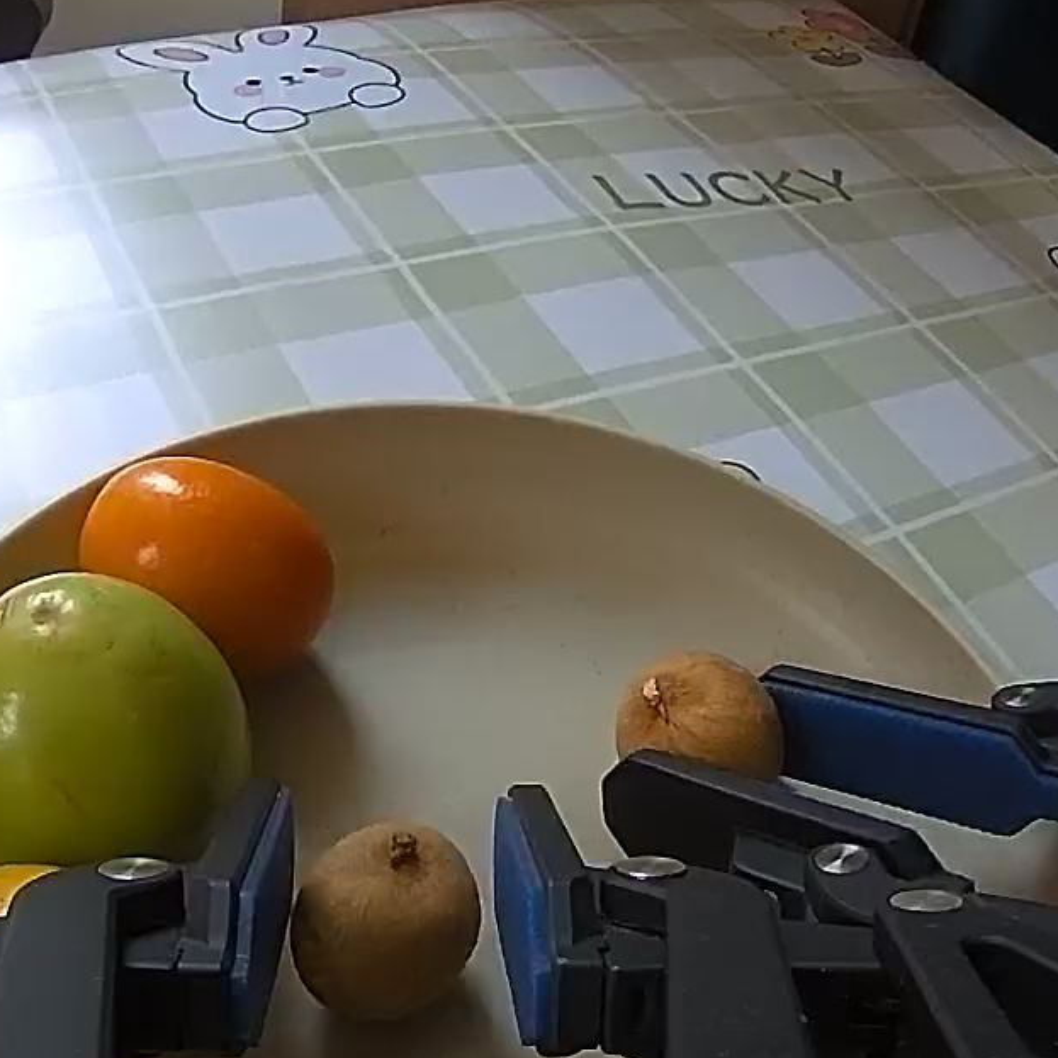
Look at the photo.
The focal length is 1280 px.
Q: From the camera's view, is the claim 'the orange at 218,540 is not left of the small brown fruit at 388,917' mistaken?
A: yes
Q: Counting objects from the left edge of the photo, would the small brown fruit at 388,917 be counted before the orange at 218,540?
A: no
Q: Working up from the photo's lower edge, would the small brown fruit at 388,917 be met later than the orange at 218,540?
A: no
